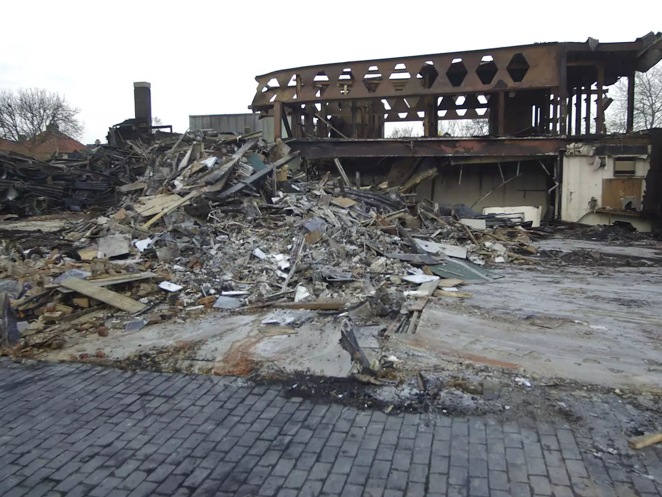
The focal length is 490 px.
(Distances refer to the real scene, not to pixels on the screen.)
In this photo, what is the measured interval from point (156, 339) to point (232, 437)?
2371 mm

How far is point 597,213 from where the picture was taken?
1306 centimetres

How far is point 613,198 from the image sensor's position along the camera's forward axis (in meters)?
12.7

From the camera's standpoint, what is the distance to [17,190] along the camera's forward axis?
17766 mm

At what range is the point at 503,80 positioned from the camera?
43.6ft

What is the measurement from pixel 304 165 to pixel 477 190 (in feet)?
18.5

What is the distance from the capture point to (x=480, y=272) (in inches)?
327

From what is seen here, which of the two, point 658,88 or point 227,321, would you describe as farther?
point 658,88

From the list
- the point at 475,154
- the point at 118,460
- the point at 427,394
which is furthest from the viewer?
the point at 475,154

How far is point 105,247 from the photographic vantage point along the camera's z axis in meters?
8.41

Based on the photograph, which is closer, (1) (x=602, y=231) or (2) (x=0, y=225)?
(1) (x=602, y=231)

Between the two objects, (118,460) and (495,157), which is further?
(495,157)

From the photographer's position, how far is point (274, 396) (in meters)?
4.11

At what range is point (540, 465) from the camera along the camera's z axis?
3027 millimetres

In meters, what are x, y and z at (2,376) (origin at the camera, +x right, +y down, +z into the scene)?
(-3.11, 1.21, 4.67)

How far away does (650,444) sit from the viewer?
10.5 feet

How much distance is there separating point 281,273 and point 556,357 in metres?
4.11

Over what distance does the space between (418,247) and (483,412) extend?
5.73 metres

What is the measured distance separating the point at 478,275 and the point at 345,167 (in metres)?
8.75

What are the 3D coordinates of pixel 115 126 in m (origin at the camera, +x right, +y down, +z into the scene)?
(-9.63, -5.45, 22.03)

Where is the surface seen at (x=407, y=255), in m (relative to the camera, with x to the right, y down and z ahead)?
(1.34, 0.12, 8.62)

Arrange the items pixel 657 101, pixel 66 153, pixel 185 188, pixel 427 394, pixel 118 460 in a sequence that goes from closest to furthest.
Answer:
pixel 118 460 → pixel 427 394 → pixel 185 188 → pixel 66 153 → pixel 657 101

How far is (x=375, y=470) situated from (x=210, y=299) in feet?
13.8
